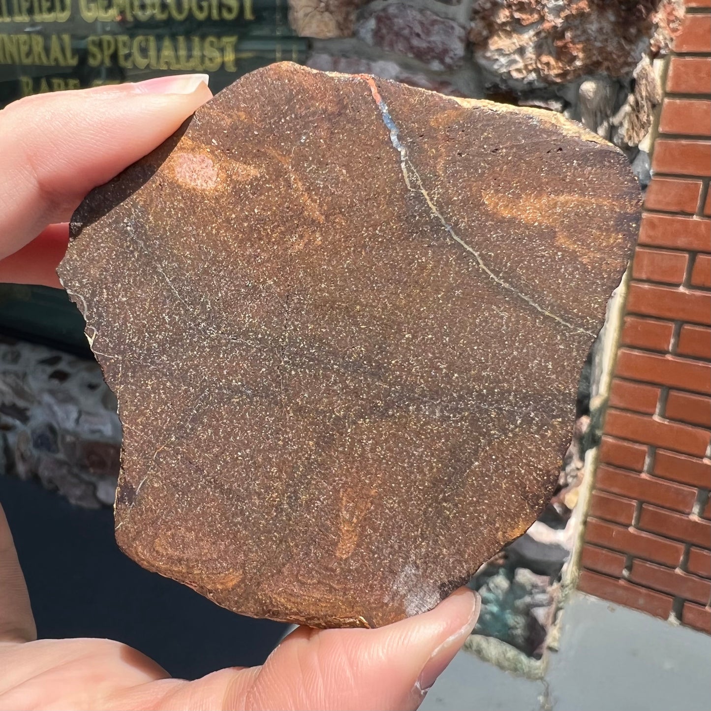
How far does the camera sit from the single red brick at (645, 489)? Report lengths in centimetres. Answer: Approximately 171.7 centimetres.
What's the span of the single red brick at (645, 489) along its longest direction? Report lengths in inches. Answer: Approximately 7.6 inches.
